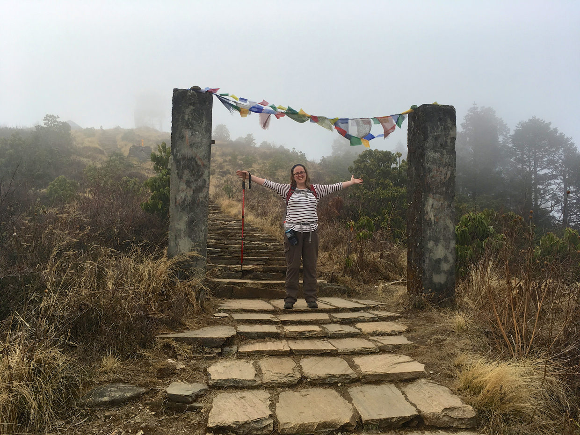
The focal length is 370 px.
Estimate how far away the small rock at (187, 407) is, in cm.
252.0
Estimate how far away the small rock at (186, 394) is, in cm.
263.1
